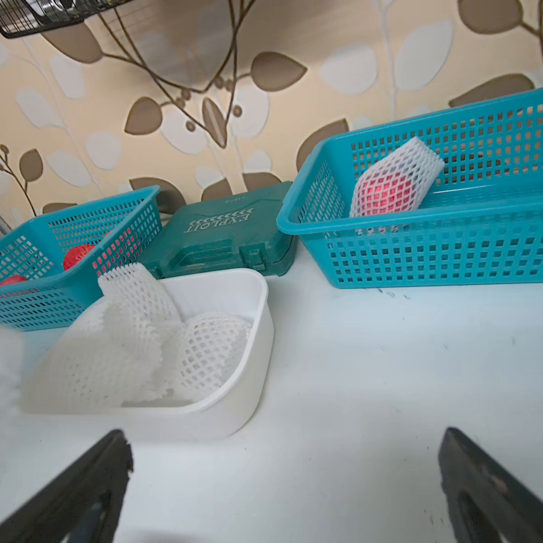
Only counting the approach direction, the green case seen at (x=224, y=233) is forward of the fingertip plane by 37 centimeters.
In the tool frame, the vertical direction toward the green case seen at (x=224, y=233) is down.
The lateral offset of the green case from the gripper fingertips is 8 centimeters to the left.
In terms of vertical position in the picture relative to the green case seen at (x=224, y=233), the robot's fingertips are further down.
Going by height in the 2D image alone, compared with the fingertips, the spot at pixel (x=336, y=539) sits lower.
